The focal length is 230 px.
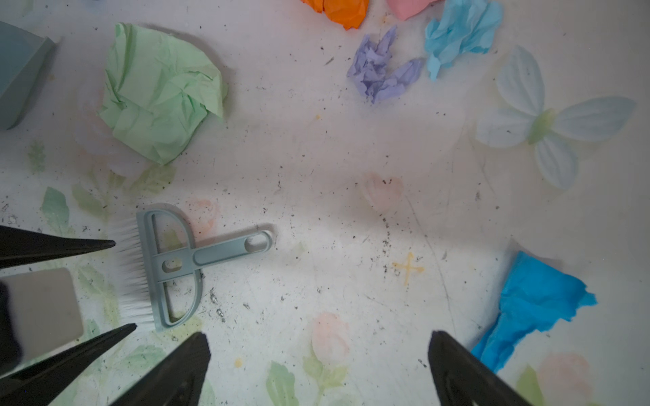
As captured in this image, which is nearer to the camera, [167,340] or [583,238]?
[583,238]

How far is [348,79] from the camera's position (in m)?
0.209

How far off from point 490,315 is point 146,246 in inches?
12.26

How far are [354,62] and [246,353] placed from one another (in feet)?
0.858

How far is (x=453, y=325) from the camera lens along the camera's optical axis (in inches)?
7.43

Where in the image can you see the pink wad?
(408, 5)

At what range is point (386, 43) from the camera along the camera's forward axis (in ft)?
0.598

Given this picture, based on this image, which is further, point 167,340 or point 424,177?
point 167,340

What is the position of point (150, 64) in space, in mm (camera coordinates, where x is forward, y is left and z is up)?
(212, 156, 131)

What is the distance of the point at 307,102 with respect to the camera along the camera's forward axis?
212 millimetres

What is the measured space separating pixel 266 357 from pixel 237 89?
9.36 inches

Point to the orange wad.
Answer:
[343, 12]

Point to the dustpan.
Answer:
[17, 70]

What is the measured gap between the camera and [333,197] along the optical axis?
20.5 centimetres

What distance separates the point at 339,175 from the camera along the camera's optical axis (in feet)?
0.675

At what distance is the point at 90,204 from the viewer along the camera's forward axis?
23.6 centimetres

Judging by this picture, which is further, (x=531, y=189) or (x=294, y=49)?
(x=294, y=49)

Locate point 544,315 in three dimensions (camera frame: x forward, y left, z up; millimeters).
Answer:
(176, -175, -73)

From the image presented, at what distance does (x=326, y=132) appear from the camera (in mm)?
209

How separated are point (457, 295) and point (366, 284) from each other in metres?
0.075
